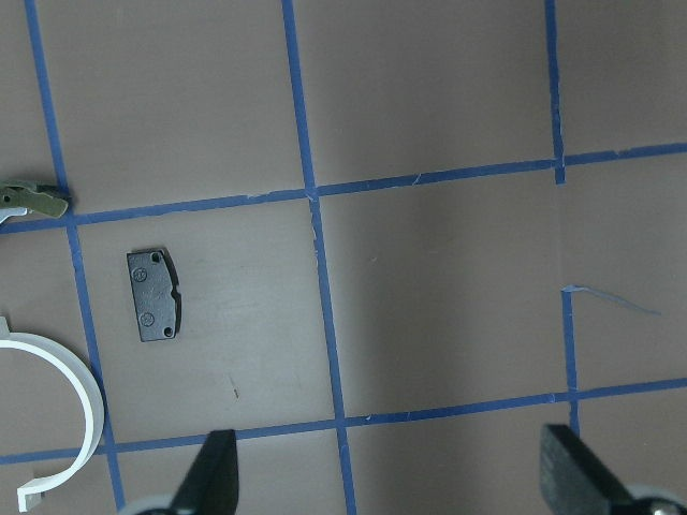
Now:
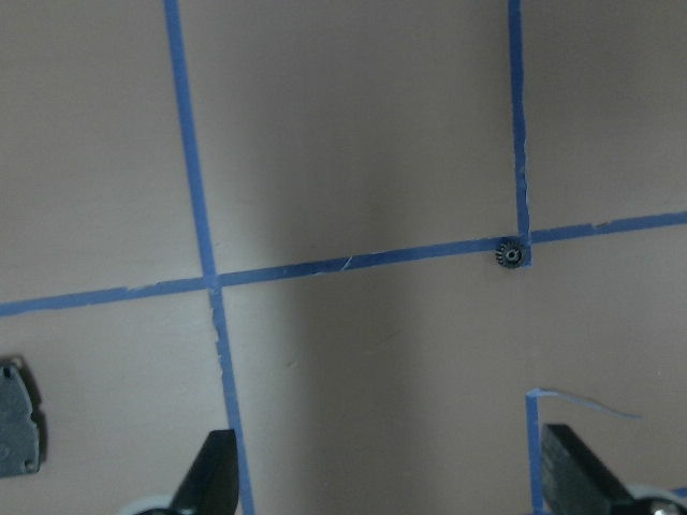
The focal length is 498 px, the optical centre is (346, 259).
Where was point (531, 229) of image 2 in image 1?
[565, 154]
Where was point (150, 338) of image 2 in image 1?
[263, 235]
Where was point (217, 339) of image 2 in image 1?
[315, 238]
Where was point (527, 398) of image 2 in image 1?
[563, 293]
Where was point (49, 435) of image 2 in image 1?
[182, 311]
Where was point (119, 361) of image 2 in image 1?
[239, 253]
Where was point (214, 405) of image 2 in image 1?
[310, 290]
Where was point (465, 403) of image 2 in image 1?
[509, 297]
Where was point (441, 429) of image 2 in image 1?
[490, 318]
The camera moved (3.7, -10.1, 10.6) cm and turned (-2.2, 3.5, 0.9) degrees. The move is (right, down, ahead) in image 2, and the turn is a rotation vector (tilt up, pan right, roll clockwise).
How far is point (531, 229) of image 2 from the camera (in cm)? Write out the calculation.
In image 1: (565, 154)
Lens distortion: small
Corrected for the turn = (565, 154) rotated by (2.2, -3.5, -0.9) degrees = (530, 134)
Shift in y = 134 - 229 = -95 px
Pixels from centre = 134 - 259 = -125 px
Depth = (focal length * move down - pixels from centre * move ahead) / shift = (498 * (-10.1) - (-125) * 10.6) / (-95) = (-5029.8 - (-1325)) / (-95) = -3704.8 / (-95) = 39.0 cm
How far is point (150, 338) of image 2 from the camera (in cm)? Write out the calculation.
In image 1: (263, 235)
Lens distortion: small
Corrected for the turn = (263, 235) rotated by (2.2, -3.5, -0.9) degrees = (231, 217)
Shift in y = 217 - 338 = -121 px
Pixels from centre = 217 - 259 = -42 px
Depth = (focal length * move down - pixels from centre * move ahead) / shift = (498 * (-10.1) - (-42) * 10.6) / (-121) = (-5029.8 - (-445.2)) / (-121) = -4584.6 / (-121) = 37.9 cm
